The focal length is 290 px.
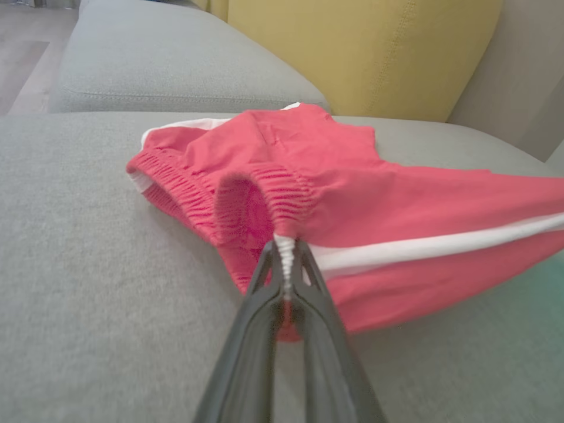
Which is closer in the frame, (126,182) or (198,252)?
(198,252)

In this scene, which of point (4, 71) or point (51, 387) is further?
point (4, 71)

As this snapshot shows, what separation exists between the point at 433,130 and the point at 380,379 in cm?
47.1

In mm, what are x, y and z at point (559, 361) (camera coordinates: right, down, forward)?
(194, 105, 184)

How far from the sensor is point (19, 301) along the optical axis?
0.457ft

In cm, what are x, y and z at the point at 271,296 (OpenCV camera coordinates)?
(-0.3, 2.3, 7.5)

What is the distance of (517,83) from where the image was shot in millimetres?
644

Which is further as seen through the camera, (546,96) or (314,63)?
(314,63)

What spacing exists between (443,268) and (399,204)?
0.037m

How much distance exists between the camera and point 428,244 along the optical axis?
0.427ft

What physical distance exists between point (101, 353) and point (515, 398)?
0.759 ft

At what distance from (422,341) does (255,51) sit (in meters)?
0.848

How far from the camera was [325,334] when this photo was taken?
6.5 cm

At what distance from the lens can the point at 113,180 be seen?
0.732 feet

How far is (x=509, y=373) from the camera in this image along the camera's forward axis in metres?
0.168

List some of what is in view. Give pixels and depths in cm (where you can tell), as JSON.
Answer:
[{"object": "elastic waistband", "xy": [285, 182]}, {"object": "yellow backrest", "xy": [366, 53], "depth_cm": 62.6}]

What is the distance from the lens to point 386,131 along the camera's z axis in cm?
43.6

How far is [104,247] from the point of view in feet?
0.569
